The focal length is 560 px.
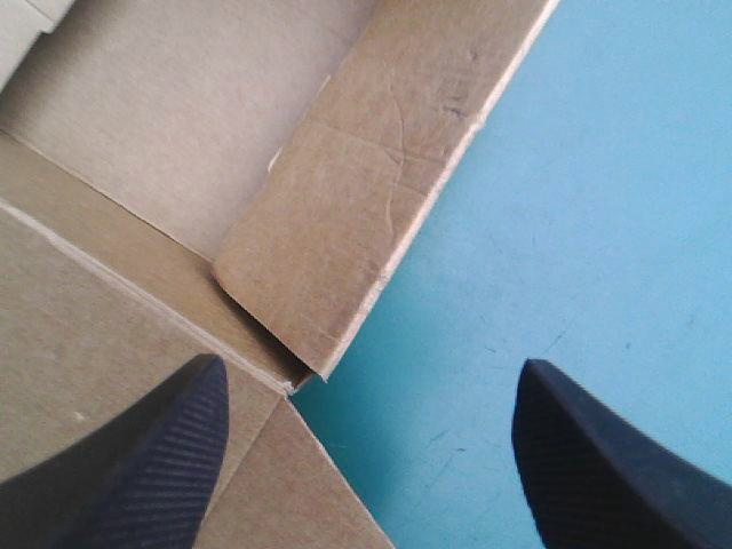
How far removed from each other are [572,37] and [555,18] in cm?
1.4

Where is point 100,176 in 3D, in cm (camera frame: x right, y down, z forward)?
(-14.3, -3.9, 30.9)

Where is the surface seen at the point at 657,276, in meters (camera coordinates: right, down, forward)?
(0.163, 0.016, 0.317)

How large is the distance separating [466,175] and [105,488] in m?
0.271

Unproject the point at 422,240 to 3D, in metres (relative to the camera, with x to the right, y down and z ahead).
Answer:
(0.032, -0.004, 0.313)

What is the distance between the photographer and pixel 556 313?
0.315 metres

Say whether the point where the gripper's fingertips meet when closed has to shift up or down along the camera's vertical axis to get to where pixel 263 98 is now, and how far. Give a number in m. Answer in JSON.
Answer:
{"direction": "up", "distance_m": 0.114}

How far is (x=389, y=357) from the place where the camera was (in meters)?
0.311

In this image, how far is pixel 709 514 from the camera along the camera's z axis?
67 millimetres

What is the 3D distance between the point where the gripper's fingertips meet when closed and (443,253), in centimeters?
19.7

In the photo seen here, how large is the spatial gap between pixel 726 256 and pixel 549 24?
0.537 ft

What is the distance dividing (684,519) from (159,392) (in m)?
0.080

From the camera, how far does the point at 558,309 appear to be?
0.315m

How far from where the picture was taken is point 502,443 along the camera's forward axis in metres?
0.309

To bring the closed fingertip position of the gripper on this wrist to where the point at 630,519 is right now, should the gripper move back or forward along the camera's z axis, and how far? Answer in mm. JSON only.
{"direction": "back", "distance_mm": 49}

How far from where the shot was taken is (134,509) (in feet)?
0.256

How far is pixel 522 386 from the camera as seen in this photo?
11.6 cm

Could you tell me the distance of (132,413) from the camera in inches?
3.63

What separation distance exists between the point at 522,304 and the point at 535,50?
0.473 feet

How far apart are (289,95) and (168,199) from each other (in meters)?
0.087

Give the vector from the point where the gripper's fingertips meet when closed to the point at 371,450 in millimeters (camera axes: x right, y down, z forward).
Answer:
(2, 78, 186)

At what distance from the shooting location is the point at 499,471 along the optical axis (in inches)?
12.15
